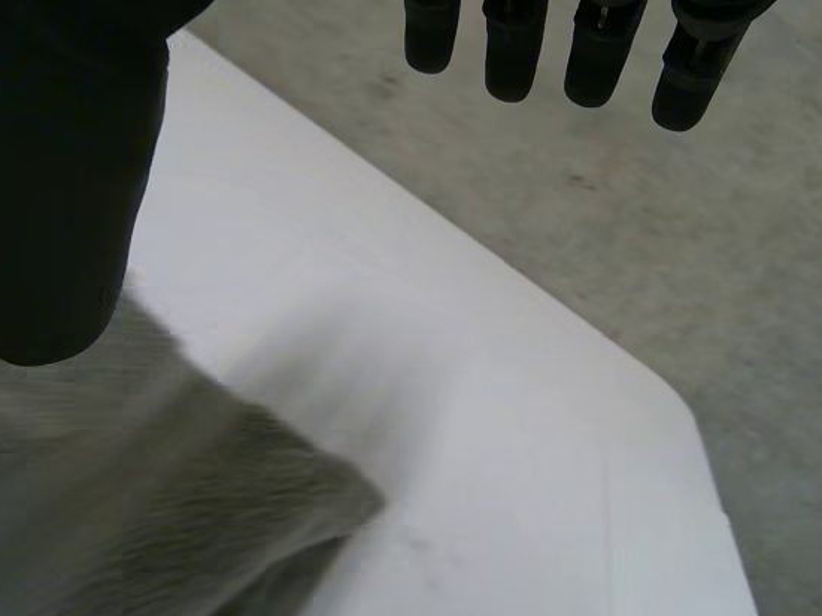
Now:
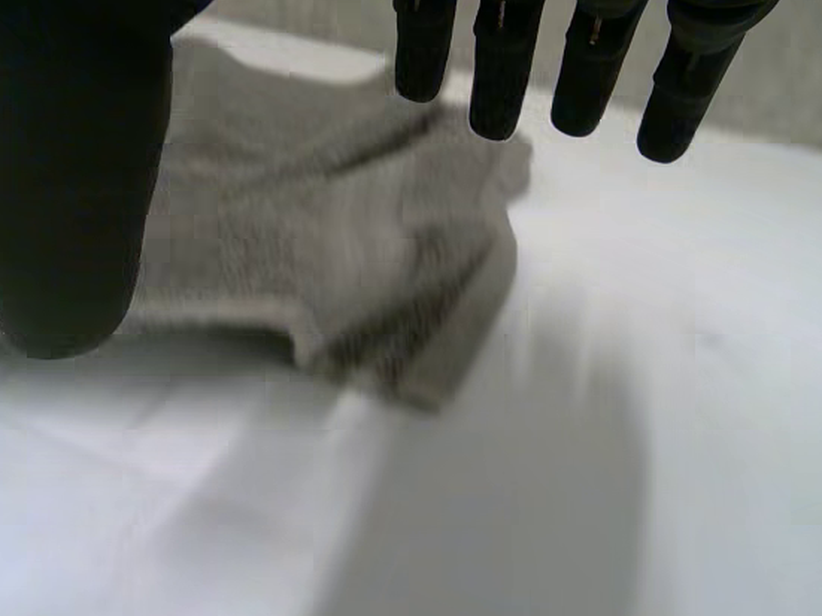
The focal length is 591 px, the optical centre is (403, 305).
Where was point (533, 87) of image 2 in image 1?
[400, 177]
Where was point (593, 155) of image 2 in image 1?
[418, 280]
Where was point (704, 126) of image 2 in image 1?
[534, 274]
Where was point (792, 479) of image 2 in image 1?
out of view
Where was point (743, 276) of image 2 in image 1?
[489, 466]
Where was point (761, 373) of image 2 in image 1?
[454, 590]
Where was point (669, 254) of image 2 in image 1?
[433, 423]
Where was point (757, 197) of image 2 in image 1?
[542, 371]
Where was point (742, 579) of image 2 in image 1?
out of view
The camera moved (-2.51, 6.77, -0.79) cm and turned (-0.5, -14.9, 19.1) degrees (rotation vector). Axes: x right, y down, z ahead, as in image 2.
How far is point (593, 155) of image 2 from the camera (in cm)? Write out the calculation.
Match in image 1: (418, 280)
Lens distortion: small
Corrected for the turn = (418, 280) rotated by (0.5, 14.9, -19.1) degrees = (563, 244)
Shift in y = 244 − 155 = 89 px
Pixels from centre = 244 − 305 = -61 px
Depth = (focal length × move down − pixels from centre × move ahead) / shift = (591 × 6.77 − (-61) × (-0.79)) / 89 = (4001.07 − 48.19) / 89 = 3952.88 / 89 = 44.4 cm
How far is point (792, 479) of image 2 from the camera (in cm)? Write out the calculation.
Match in image 1: out of view, so can't triangulate
Estimated depth ≈ 19.8 cm
